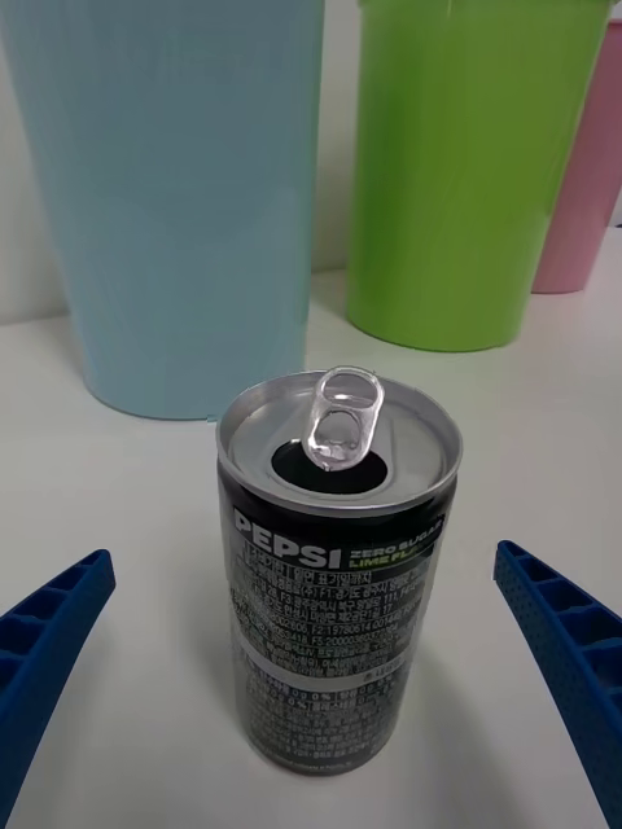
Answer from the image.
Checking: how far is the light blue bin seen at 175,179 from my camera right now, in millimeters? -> Around 224 millimeters.
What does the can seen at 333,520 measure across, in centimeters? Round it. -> About 5 centimeters.
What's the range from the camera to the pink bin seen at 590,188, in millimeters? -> Somewhere near 453 millimeters.
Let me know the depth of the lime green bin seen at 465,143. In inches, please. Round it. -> Looks like 12 inches.
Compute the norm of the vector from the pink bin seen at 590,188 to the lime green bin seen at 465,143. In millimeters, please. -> About 215 millimeters.
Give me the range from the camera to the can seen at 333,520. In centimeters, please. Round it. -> The can seen at 333,520 sits about 9 centimeters away.
